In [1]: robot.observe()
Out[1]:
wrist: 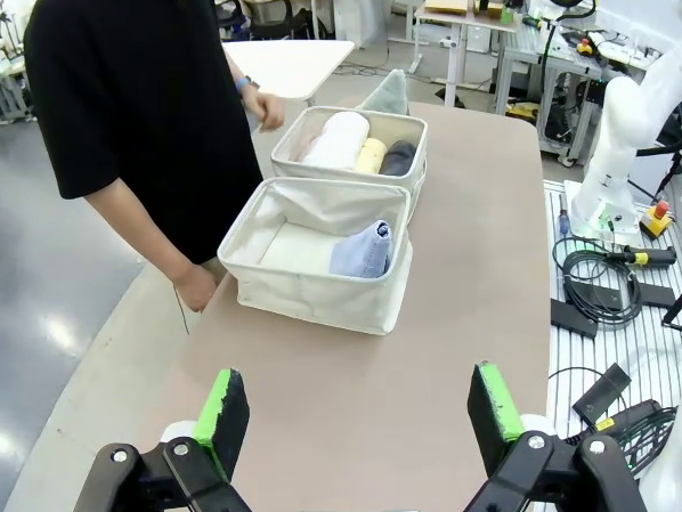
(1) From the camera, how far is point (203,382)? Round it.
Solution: Around 24 inches.
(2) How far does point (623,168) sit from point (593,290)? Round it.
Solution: Around 13 inches, point to point.
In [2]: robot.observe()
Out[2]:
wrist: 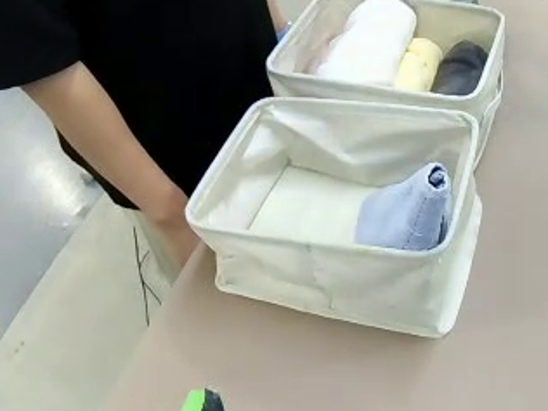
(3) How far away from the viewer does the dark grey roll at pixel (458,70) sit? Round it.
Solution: The camera is 33 inches from the dark grey roll at pixel (458,70).
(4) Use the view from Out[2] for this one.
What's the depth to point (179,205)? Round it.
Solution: Roughly 34 inches.
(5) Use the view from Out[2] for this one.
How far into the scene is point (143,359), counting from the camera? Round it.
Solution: 27 inches, roughly.
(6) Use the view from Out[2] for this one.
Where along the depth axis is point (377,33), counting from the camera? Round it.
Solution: I'd estimate 32 inches.
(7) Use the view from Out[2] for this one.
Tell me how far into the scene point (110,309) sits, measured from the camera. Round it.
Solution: I'd say 75 inches.
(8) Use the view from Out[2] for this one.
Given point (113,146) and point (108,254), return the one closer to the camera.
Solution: Point (113,146), I think.
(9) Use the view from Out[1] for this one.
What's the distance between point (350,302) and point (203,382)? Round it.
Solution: It comes to 11 inches.
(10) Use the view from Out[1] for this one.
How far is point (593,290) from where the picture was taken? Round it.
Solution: About 33 inches from the camera.
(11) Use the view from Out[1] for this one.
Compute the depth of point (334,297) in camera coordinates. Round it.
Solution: The camera is 24 inches from point (334,297).
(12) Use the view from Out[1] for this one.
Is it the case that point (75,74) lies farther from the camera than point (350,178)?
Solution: no
